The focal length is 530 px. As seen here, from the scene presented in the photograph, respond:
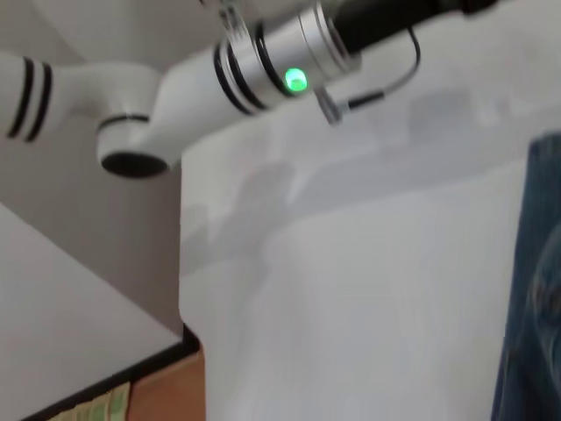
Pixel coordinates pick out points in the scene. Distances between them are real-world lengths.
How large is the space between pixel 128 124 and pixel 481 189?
0.24 meters

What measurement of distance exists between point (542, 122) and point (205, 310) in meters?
0.28

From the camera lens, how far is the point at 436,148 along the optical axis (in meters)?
0.40

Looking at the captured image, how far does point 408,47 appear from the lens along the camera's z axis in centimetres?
50.5

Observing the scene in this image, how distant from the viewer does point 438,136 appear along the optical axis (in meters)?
0.41

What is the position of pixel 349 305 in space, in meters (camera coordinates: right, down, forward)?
(0.042, 0.063, 0.353)

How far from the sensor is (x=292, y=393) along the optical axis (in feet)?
1.09

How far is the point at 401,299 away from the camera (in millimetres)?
337

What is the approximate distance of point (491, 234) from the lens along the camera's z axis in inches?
13.14

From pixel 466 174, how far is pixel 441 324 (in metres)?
0.12

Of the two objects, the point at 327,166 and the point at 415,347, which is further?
the point at 327,166

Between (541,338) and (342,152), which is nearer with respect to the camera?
(541,338)

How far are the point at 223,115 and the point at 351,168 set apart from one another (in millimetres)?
141

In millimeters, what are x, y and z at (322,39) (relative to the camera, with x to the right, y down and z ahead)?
(20, -97, 300)

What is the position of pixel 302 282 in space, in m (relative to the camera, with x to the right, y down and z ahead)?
(0.012, 0.052, 0.386)

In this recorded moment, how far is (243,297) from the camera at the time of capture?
406 mm

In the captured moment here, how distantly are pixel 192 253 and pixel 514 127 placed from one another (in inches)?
11.02

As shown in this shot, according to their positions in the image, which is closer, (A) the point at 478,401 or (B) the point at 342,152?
(A) the point at 478,401

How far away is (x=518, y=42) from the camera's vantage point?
0.43 metres

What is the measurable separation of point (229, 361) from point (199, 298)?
74 millimetres

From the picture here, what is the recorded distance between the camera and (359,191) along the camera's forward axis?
16.36 inches
